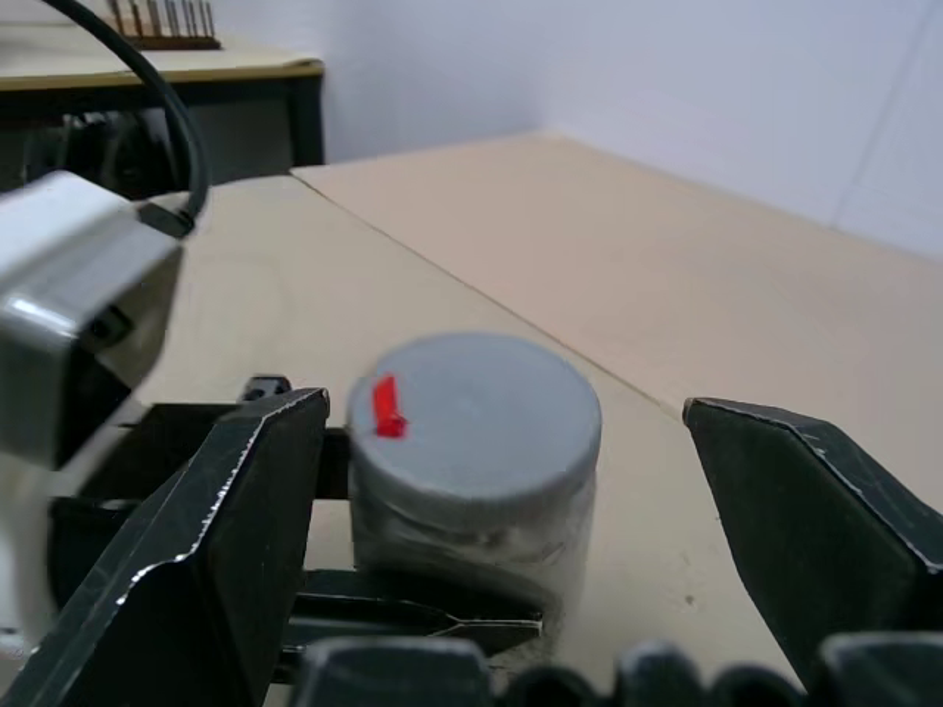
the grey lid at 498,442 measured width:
0.050 metres.
